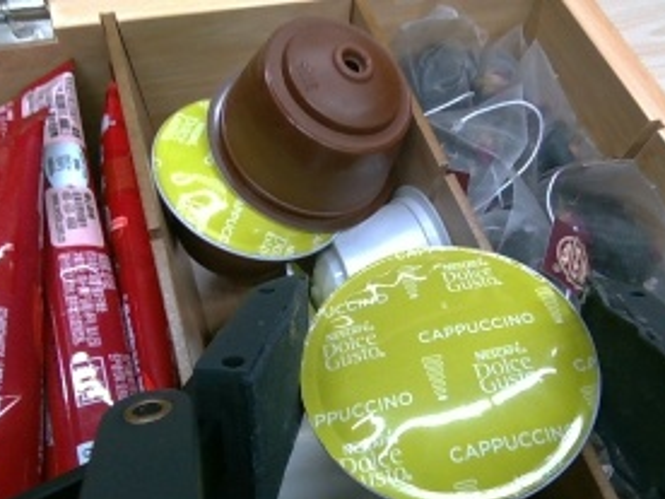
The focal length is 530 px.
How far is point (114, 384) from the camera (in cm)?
10.2
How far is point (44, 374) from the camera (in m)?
0.10
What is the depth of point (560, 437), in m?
0.08
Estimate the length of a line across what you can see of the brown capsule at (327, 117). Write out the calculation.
Real size: about 5.0 cm
Edge pixels: (254, 204), (384, 51)
Size in the image = sqrt((384 - 254)^2 + (204 - 51)^2) = 201 px
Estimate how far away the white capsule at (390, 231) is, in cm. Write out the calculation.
Real size: about 3.7 cm
Edge pixels: (315, 267), (437, 210)
Size in the image = sqrt((437 - 315)^2 + (267 - 210)^2) = 135 px
Depth = focal length * real size / size in the image = 530 * 3.7 / 135 = 14.5 cm
